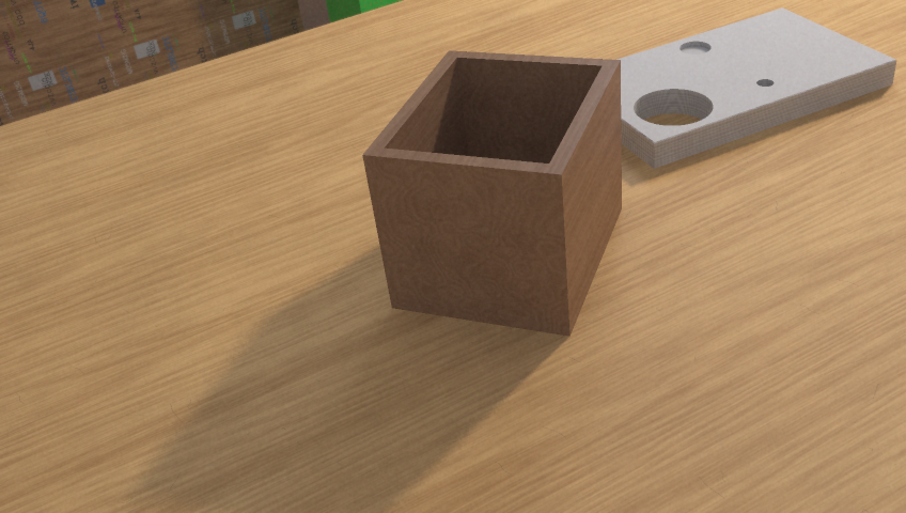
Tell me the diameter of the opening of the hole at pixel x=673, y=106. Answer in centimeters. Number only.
4
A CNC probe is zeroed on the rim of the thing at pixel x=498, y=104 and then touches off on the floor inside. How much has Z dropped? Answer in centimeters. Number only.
8
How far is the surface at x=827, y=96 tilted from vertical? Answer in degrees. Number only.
0
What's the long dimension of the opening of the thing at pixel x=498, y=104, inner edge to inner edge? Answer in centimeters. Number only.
9
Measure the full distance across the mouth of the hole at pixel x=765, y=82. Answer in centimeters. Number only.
1
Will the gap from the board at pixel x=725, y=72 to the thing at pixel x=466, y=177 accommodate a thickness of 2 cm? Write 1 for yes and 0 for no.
1
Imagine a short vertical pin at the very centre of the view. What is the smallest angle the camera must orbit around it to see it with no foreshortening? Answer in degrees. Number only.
36
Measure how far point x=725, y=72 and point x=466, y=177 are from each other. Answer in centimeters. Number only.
25
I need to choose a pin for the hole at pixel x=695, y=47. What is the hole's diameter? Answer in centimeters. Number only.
2
